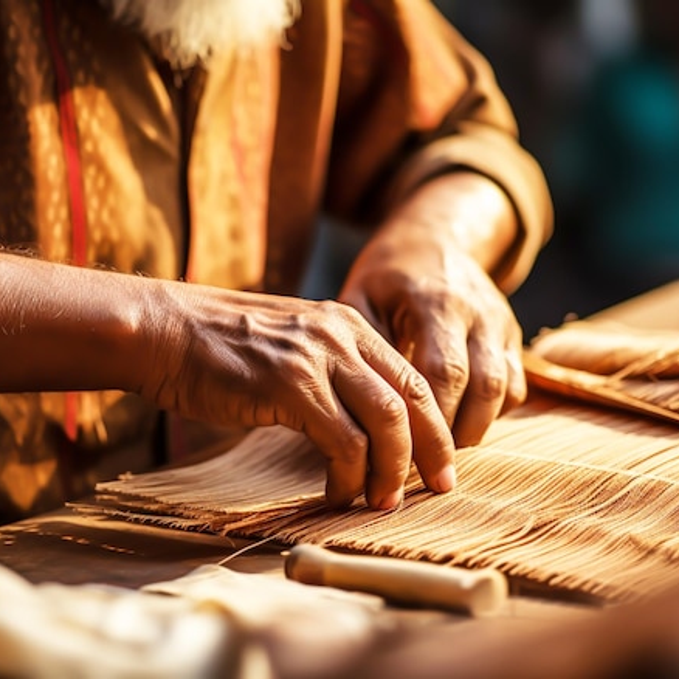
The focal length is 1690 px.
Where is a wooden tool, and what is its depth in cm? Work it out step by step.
Location: (400, 580)
Edge pixels: (286, 561), (506, 596)
Apparent size = sqrt((506 - 286)^2 + (596 - 561)^2) = 223 px
Real size ≈ 11.0 cm
Distance = focal length * real size / apparent size = 1690 * 11.0 / 223 = 83.4 cm
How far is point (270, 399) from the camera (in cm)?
97.0
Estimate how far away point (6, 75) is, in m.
1.193
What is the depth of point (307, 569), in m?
0.868
